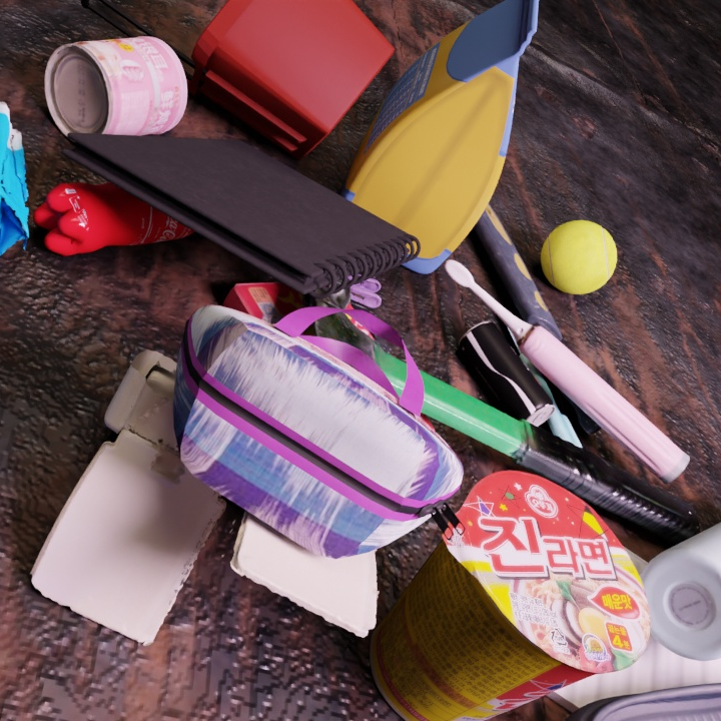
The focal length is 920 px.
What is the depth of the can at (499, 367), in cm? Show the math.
Edges: (469, 328), (541, 425)
Actual size ~ 8.7 cm
Size in the image = sqrt((541 - 469)**2 + (425 - 328)**2) = 121 px
Depth = focal length * actual size / size in the image = 920 * 8.7 / 121 = 66.1 cm
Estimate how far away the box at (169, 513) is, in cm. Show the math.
Edges: (83, 471), (375, 619)
Actual size ~ 15.5 cm
Size in the image = sqrt((375 - 83)**2 + (619 - 471)**2) = 327 px
Depth = focal length * actual size / size in the image = 920 * 15.5 / 327 = 43.6 cm
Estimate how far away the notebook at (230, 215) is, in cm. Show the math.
Edges: (69, 134), (345, 288)
Actual size ~ 20.5 cm
Size in the image = sqrt((345 - 69)**2 + (288 - 134)**2) = 316 px
Depth = focal length * actual size / size in the image = 920 * 20.5 / 316 = 59.7 cm
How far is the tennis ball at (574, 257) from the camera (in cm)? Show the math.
Edges: (540, 257), (617, 257)
Actual size ~ 6.9 cm
Size in the image = 617 - 540 = 77 px
Depth = focal length * actual size / size in the image = 920 * 6.9 / 77 = 82.4 cm
